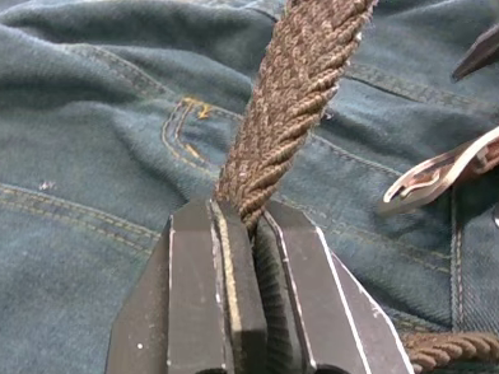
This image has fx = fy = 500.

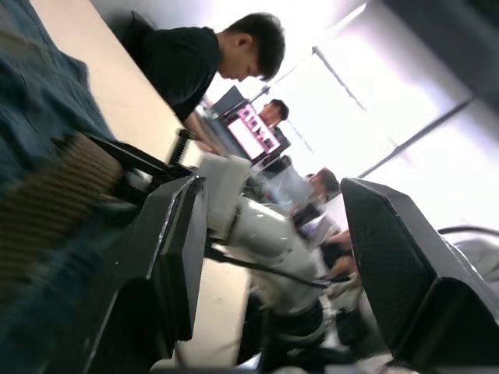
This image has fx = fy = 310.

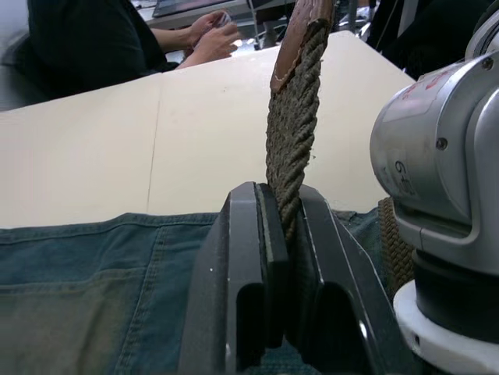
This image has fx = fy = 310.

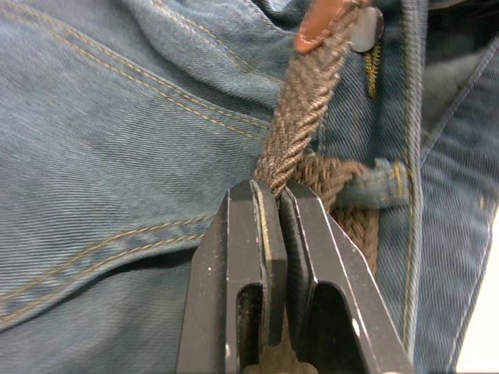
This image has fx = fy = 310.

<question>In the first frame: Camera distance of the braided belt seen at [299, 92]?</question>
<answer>Roughly 94 mm.</answer>
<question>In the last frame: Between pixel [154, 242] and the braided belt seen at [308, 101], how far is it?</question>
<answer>About 72 mm, straight-line.</answer>
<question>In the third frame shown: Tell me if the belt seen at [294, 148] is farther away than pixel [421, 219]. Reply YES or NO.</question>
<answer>NO</answer>
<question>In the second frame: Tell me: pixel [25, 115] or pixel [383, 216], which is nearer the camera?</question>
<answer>It's pixel [383, 216].</answer>
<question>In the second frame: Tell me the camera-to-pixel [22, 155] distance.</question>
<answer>Roughly 246 mm from the viewpoint.</answer>
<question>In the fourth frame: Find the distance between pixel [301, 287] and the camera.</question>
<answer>It's about 60 mm away.</answer>
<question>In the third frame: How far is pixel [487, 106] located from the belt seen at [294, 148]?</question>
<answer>Estimated: 83 mm.</answer>
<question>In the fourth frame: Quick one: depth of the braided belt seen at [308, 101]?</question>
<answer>I'd estimate 87 mm.</answer>
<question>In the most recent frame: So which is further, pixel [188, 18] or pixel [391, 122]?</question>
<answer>My answer is pixel [188, 18].</answer>
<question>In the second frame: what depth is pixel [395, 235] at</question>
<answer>It's about 66 mm away.</answer>
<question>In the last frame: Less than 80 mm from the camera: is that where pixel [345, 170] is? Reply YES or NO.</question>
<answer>NO</answer>
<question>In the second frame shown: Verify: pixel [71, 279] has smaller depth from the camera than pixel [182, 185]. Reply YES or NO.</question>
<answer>NO</answer>
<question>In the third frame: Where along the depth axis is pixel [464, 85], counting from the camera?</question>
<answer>Looks like 110 mm.</answer>
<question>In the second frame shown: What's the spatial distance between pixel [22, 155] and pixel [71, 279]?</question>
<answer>I'd say 114 mm.</answer>
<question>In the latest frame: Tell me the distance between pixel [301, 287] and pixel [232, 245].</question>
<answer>It's about 16 mm.</answer>
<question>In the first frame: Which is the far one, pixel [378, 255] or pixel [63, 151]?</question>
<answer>My answer is pixel [63, 151].</answer>
